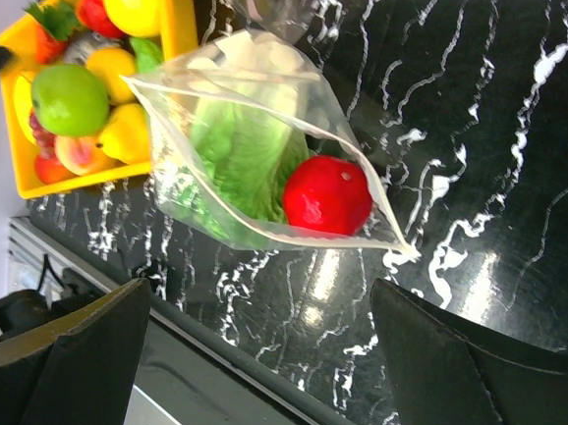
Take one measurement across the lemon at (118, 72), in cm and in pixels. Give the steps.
Actual size: about 4.4 cm
Edge pixels: (104, 83), (134, 61)
Size in the image = sqrt((134 - 104)^2 + (83 - 61)^2) = 37 px
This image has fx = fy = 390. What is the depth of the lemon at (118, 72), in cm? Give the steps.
Depth = focal length * actual size / size in the image = 390 * 4.4 / 37 = 46.4 cm
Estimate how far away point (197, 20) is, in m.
0.44
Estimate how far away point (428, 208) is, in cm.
32.9
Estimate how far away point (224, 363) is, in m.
0.49
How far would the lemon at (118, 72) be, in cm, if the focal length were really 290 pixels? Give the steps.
Depth = focal length * actual size / size in the image = 290 * 4.4 / 37 = 34.5 cm
